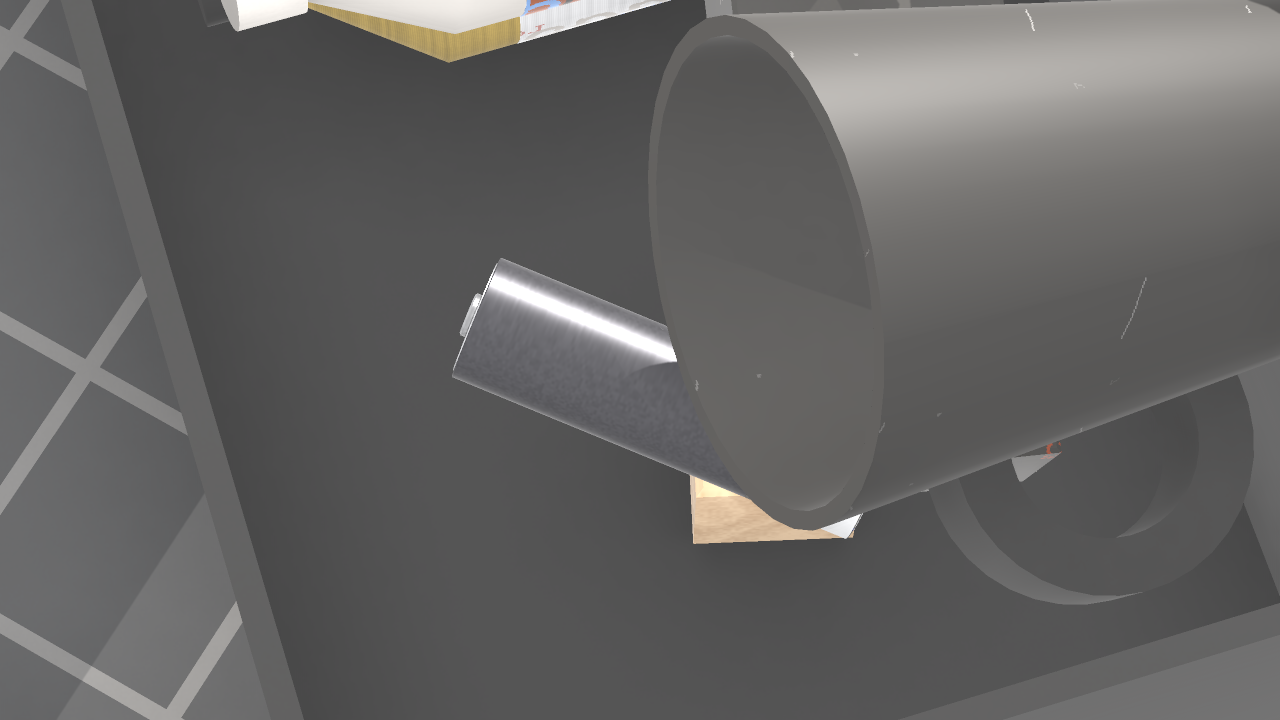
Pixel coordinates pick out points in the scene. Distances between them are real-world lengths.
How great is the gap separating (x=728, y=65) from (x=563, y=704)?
203mm

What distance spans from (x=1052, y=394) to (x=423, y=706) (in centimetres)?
22.6

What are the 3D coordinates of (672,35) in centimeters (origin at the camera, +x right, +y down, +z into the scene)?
(0.7, -6.7, 83.0)

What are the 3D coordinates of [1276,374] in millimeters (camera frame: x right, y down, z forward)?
(118, 3, 744)

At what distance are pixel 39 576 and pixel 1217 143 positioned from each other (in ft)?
0.96

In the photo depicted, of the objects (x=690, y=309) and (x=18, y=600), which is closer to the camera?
(x=690, y=309)

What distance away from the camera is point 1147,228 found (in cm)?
58.6

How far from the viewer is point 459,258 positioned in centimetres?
81.2

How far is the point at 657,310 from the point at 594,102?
0.157ft

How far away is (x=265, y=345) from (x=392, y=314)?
26 millimetres

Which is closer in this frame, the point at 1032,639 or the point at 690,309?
the point at 690,309

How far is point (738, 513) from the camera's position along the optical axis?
773 mm

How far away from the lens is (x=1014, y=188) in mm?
575

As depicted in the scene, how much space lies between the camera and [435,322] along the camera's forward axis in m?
0.81

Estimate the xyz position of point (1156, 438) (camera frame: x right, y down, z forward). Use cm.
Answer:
(10.3, 1.6, 79.9)

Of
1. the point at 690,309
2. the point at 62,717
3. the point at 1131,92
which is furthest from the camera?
the point at 62,717

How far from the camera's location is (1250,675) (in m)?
0.58

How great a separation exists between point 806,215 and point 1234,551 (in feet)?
0.62

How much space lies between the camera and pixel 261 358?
80.4 cm

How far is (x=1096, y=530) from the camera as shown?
79.2 centimetres

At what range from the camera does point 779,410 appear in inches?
24.71

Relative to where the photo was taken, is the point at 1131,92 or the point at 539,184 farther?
the point at 539,184

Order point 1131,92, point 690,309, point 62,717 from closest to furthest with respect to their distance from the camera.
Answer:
point 1131,92
point 690,309
point 62,717
